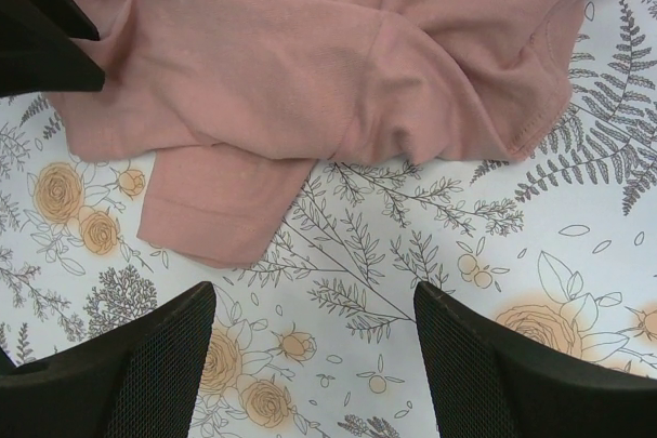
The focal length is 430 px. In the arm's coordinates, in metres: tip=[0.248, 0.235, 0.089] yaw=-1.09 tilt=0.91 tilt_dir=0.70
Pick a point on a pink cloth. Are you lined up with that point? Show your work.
Pink cloth: at (250, 77)
Where the gripper would land if lowered straight down: (355, 274)
Gap right in the image ~ -0.045 m
Gap up in the image ~ 0.098 m
Image right, in the arm's axes = (cos(yaw), sin(yaw)) = (cos(-1.09), sin(-1.09)) = (0.462, -0.887)
Image up, in the arm's axes = (-sin(yaw), cos(yaw)) = (0.887, 0.462)
Move = gap right * image right + gap up * image up = -0.045 * (0.462, -0.887) + 0.098 * (0.887, 0.462) = (0.066, 0.085) m
Goal = tip + move = (0.248, 0.235) + (0.066, 0.085) = (0.314, 0.320) m
Distance to move = sqrt(0.066**2 + 0.085**2) = 0.108 m
Lined up (within 0.02 m)? 0.108 >= 0.02, so no
